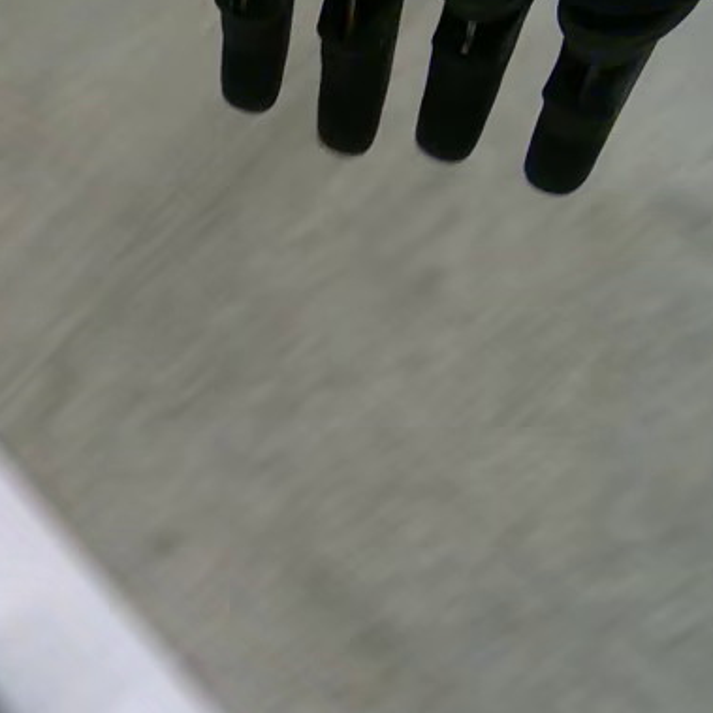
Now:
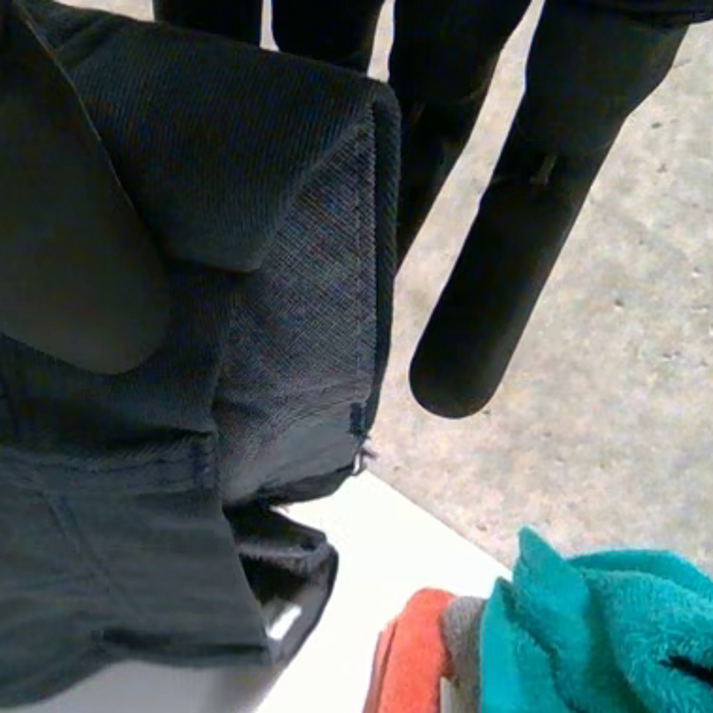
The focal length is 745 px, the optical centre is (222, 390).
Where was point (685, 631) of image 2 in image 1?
out of view
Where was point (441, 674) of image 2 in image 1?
out of view
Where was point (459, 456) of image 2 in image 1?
out of view
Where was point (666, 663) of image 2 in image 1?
out of view
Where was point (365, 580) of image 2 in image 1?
out of view
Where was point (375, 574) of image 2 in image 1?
out of view
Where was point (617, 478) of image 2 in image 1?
out of view
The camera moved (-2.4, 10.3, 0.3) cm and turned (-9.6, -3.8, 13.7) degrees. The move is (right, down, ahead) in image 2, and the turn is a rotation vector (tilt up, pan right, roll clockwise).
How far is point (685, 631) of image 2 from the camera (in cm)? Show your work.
Same point in image 1: out of view, so can't triangulate
Depth ≈ 26.1 cm
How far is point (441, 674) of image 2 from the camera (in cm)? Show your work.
Same point in image 1: out of view, so can't triangulate
Depth ≈ 37.7 cm
